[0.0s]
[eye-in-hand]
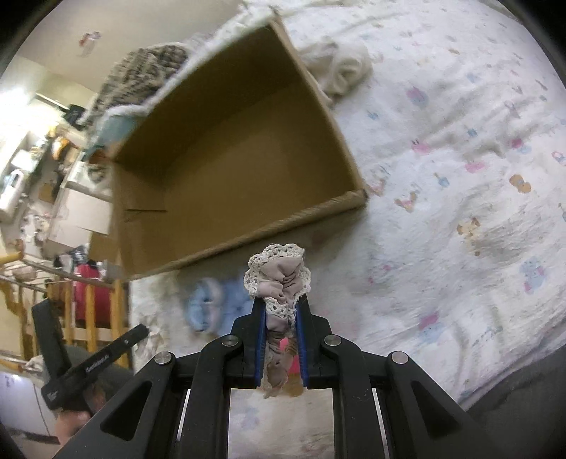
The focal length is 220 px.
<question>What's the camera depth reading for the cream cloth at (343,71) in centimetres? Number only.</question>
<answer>19.5</answer>
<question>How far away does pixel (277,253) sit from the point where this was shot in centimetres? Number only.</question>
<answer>11.2</answer>
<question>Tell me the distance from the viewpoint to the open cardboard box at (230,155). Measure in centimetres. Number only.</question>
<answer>26.0</answer>
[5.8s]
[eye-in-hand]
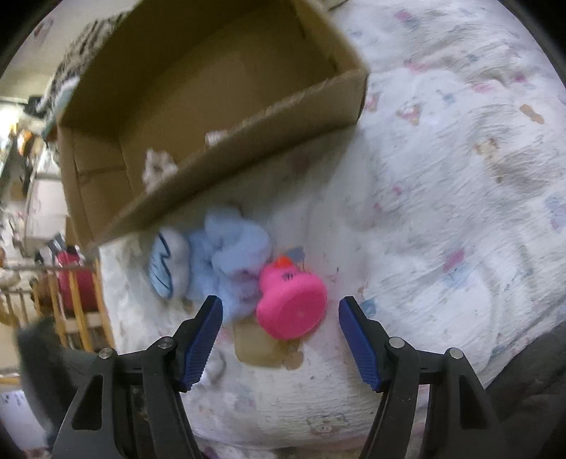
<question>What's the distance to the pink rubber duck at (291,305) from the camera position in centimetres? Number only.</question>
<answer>11.6</answer>
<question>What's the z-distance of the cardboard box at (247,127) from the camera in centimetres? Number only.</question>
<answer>8.0</answer>
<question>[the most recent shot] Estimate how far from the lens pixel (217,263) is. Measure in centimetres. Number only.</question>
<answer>13.6</answer>
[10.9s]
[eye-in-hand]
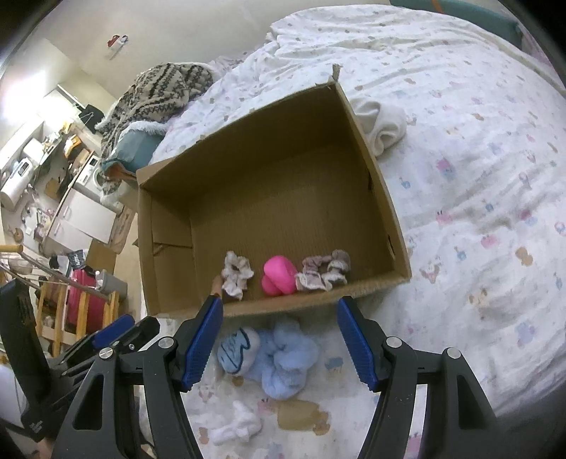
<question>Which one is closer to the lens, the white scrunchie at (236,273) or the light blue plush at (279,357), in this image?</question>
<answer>light blue plush</answer>
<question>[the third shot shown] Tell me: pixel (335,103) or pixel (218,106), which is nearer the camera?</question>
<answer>pixel (335,103)</answer>
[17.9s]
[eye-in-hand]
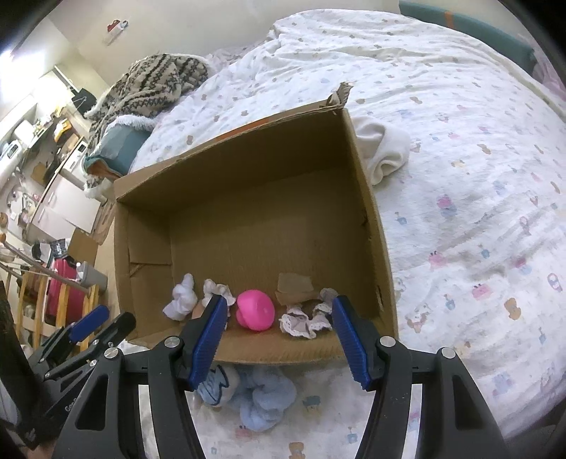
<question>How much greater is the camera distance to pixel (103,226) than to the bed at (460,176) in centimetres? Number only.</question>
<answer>159.2</answer>
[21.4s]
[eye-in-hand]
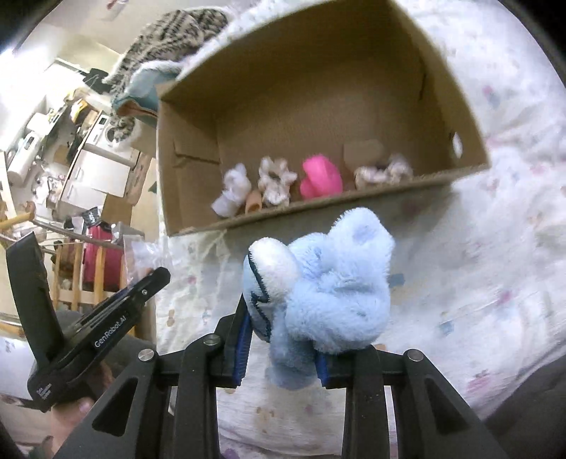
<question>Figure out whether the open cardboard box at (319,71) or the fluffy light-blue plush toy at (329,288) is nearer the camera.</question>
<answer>fluffy light-blue plush toy</answer>
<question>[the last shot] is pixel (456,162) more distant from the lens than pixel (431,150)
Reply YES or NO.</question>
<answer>NO.</answer>
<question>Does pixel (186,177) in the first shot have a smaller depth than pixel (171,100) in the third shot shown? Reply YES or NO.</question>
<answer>YES.</answer>
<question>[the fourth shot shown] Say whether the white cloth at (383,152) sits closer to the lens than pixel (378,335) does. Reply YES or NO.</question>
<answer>NO.</answer>
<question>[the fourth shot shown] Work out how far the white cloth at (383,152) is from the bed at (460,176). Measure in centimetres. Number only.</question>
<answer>12.1</answer>
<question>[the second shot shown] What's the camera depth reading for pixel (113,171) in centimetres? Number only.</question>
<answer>21.6</answer>
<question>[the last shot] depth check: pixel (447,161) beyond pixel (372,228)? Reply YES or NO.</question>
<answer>YES.</answer>
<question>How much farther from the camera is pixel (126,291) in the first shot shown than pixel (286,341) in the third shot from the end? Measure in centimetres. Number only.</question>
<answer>116.5</answer>
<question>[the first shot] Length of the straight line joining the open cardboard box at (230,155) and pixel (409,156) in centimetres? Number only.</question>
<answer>21.4</answer>
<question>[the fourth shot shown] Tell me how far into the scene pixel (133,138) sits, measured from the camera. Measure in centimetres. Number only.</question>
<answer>49.9</answer>
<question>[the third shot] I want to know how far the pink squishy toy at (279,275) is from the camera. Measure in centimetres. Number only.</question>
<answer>22.5</answer>
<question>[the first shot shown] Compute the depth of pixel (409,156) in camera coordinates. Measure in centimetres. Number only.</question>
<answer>18.1</answer>
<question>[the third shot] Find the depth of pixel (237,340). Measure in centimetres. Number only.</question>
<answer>19.6</answer>
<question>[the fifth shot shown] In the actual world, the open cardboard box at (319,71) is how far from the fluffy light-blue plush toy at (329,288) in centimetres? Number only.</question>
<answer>26.9</answer>
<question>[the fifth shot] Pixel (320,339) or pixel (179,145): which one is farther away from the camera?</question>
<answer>pixel (179,145)</answer>
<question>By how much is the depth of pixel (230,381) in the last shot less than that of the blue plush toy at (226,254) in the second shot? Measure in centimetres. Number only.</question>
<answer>7.0</answer>
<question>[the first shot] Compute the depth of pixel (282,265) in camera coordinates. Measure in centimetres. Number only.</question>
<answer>10.7</answer>
